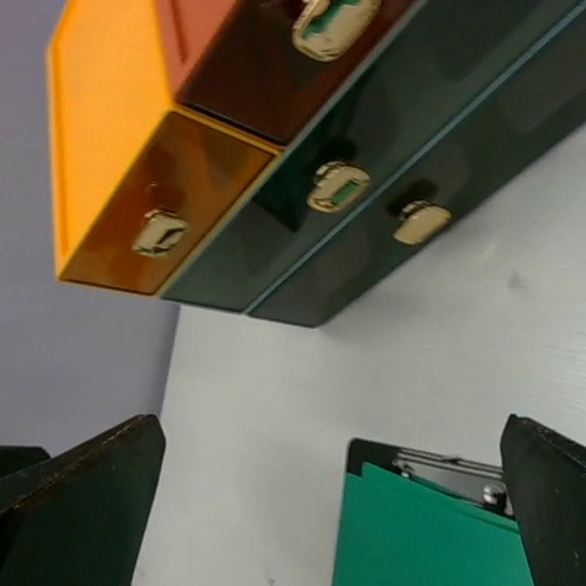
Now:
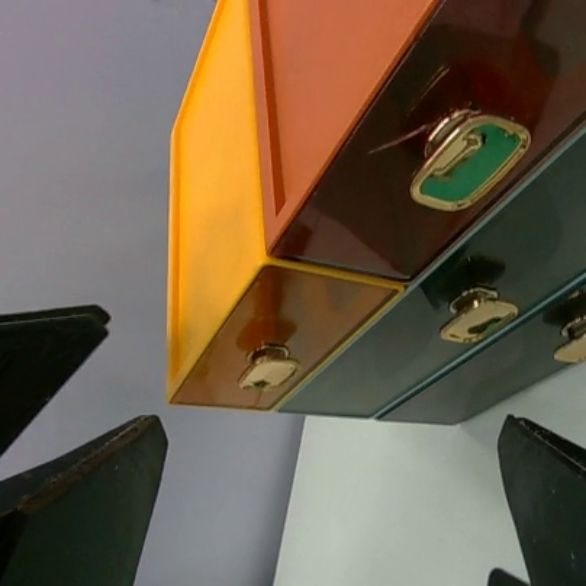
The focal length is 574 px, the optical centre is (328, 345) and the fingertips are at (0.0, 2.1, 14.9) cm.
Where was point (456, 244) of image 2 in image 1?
[320, 114]
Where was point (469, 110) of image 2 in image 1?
out of view
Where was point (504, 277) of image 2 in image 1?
[355, 156]
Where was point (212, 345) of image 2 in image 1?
[109, 205]
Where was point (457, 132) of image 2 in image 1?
out of view
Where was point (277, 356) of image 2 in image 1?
[171, 216]
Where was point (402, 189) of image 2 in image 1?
[281, 47]
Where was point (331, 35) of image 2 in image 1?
out of view
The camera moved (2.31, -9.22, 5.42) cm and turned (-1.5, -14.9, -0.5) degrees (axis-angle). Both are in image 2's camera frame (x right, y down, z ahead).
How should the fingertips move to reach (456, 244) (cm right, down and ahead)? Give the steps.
In image 1: (320, 114)
Lens distortion: small
Corrected for the turn = (320, 114) rotated by (1.5, 14.9, 0.5) degrees = (475, 89)
Parallax in y = 89 − 244 = -155 px
Pixels from centre = 89 − 345 = -256 px
Depth = (focal length × move down − pixels from centre × move ahead) ÷ parallax = (574 × (-9.22) − (-256) × 5.42) ÷ (-155) = (-5292.28 − (-1387.52)) ÷ (-155) = -3904.76 ÷ (-155) = 25.2 cm
Right of the camera = (x − centre x) × depth ÷ focal length = (456 − 328) × 25.2 ÷ 574 = 5.6 cm
Down from the camera = (y − centre y) × depth ÷ focal length = (244 − 345) × 25.2 ÷ 574 = -4.4 cm
From the fingertips = (right, down, depth) − fingertips = (5.6, -4.4, 25.2) − (0.0, 2.1, 14.9) = (5.6, -6.5, 10.3) cm
Between the fingers? no
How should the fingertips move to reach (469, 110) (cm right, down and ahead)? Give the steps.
In image 1: out of view, so can't triangulate
Depth by eye ≈ 17.9 cm
Right of the camera = (x − centre x) × depth ÷ focal length = (469 − 328) × 17.9 ÷ 574 = 4.4 cm
Down from the camera = (y − centre y) × depth ÷ focal length = (110 − 345) × 17.9 ÷ 574 = -7.3 cm
From the fingertips = (right, down, depth) − fingertips = (4.4, -7.3, 17.9) − (0.0, 2.1, 14.9) = (4.4, -9.4, 3.0) cm
Between the fingers? no
